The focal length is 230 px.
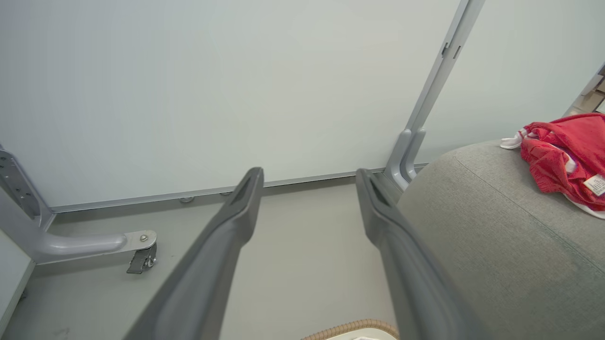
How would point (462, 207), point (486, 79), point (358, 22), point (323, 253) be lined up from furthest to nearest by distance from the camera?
point (486, 79)
point (323, 253)
point (358, 22)
point (462, 207)

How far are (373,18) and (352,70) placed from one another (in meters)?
0.113

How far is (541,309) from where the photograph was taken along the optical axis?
30.4 cm

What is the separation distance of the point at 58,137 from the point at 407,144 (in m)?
0.883

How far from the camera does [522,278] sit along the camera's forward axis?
32.7 centimetres

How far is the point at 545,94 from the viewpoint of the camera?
91.4cm

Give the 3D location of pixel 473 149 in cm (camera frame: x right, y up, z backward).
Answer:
(35.8, 2.5, -47.2)

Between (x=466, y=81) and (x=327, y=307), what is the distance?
2.509ft

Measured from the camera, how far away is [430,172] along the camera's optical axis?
1.609 feet

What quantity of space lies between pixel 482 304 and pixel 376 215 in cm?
47.3

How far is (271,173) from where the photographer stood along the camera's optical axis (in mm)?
652

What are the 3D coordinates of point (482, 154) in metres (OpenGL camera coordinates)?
(0.362, 0.016, -0.452)

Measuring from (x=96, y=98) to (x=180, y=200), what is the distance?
0.345m

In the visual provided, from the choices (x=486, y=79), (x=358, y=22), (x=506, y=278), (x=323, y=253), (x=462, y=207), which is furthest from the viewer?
(x=486, y=79)

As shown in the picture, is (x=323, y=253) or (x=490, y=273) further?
(x=323, y=253)

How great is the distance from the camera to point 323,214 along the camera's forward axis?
70.7cm

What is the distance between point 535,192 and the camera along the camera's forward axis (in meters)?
0.361

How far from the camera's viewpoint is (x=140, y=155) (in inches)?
19.16

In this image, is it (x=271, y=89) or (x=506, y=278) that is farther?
(x=271, y=89)

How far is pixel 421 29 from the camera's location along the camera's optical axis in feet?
1.791

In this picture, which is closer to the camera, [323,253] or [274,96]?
[274,96]

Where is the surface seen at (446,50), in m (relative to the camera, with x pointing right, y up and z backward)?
(0.393, 0.307, -0.615)

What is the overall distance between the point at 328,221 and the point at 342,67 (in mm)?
428
